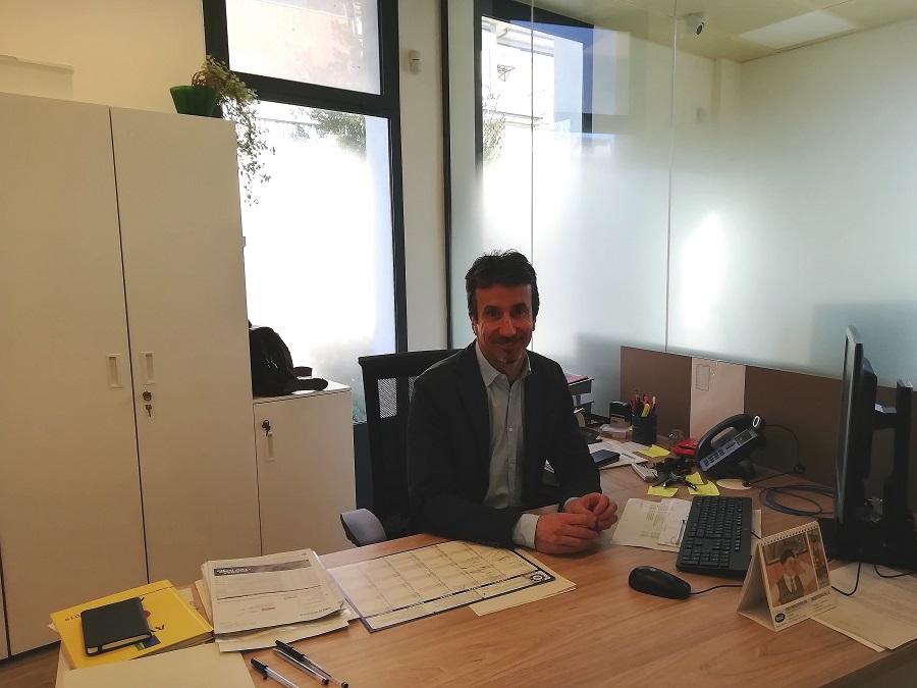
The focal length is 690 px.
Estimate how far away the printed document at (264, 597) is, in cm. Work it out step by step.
Opposite edges: (210, 616), (341, 594)
True span ≈ 25.8 cm
Span in pixels = √((341 - 210)² + (616 - 594)²) = 133 px
Distance = focal length × true span / span in pixels = 690 × 25.8 / 133 = 133.8 cm
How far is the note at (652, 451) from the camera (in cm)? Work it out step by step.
Opposite edges: (639, 452), (670, 453)
True span ≈ 10.2 cm
Span in pixels = √((670 - 639)² + (453 - 452)²) = 31 px
Distance = focal length × true span / span in pixels = 690 × 10.2 / 31 = 227.0 cm
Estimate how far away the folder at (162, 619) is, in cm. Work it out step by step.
Opposite edges: (61, 645), (193, 606)
True span ≈ 24.3 cm
Span in pixels = √((193 - 61)² + (645 - 606)²) = 138 px
Distance = focal length × true span / span in pixels = 690 × 24.3 / 138 = 121.5 cm
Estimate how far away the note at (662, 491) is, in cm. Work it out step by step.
Opposite edges: (647, 490), (677, 492)
True span ≈ 8.2 cm
Span in pixels = √((677 - 647)² + (492 - 490)²) = 30 px
Distance = focal length × true span / span in pixels = 690 × 8.2 / 30 = 188.6 cm
